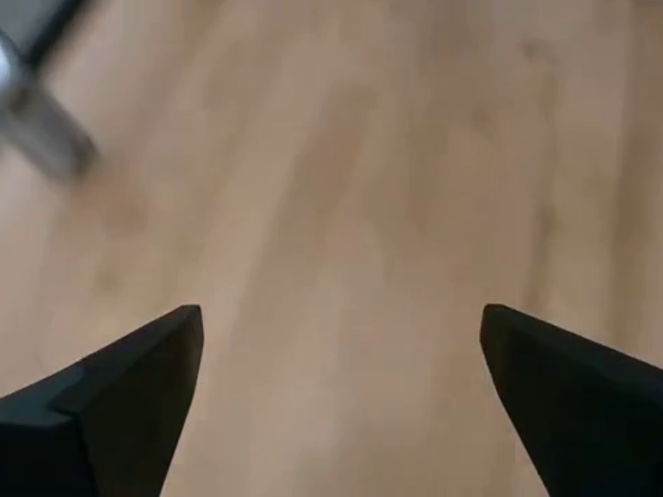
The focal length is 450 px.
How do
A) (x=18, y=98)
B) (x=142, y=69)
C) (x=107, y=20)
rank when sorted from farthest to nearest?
(x=107, y=20) > (x=142, y=69) > (x=18, y=98)

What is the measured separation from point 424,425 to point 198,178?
0.25m

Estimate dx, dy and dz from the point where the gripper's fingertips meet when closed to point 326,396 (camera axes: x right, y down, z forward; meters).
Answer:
(-0.005, 0.075, 0.177)

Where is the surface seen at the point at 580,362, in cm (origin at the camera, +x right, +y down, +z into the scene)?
(4.1, 1.9, 7.7)

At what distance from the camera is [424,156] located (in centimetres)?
35.6

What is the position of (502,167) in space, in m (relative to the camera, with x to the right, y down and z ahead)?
(0.127, -0.060, 0.345)

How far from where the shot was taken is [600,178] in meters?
0.33

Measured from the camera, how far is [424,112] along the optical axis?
0.37 m

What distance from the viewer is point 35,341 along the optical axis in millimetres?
318

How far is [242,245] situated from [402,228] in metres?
0.12

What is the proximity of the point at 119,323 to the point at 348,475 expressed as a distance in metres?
0.19

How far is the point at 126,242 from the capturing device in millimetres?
347

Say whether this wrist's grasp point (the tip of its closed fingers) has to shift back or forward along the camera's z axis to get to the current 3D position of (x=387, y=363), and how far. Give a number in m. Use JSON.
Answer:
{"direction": "forward", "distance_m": 0.183}

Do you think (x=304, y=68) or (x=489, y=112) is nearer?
(x=489, y=112)

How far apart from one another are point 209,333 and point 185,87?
0.783 ft

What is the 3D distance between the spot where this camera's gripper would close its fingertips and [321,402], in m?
0.19

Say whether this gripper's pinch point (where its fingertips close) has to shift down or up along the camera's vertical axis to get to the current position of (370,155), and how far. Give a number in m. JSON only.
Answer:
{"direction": "up", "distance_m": 0.094}

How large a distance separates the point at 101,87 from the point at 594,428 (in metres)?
0.48

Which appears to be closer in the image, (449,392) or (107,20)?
(449,392)

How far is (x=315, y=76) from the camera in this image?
40.1 cm

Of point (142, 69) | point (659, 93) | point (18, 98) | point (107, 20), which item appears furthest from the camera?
point (107, 20)

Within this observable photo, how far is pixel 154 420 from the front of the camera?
7.8 centimetres

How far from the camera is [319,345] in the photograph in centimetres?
30.1

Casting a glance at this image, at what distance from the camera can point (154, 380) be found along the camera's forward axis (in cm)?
7.7

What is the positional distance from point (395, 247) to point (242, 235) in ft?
0.38

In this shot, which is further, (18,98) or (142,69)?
(142,69)

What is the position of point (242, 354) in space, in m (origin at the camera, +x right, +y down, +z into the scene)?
(-0.062, 0.072, 0.303)
